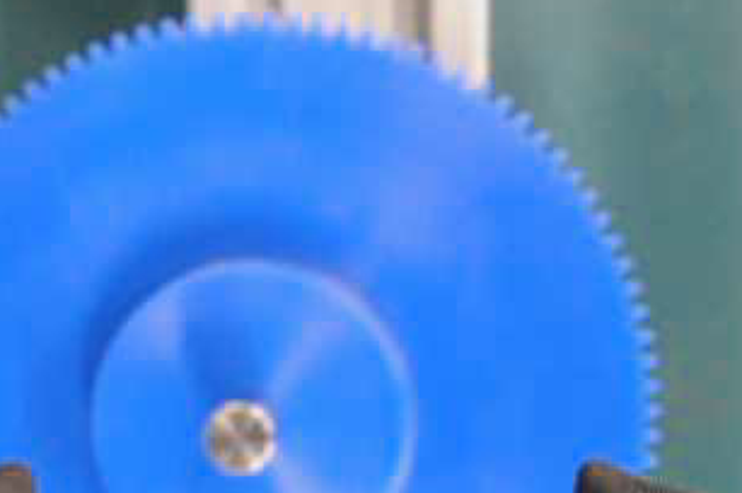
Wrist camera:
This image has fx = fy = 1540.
The real width of the shaft is roughly 0.5 inches.
The shaft lies at roughly 10.3 inches from the camera.
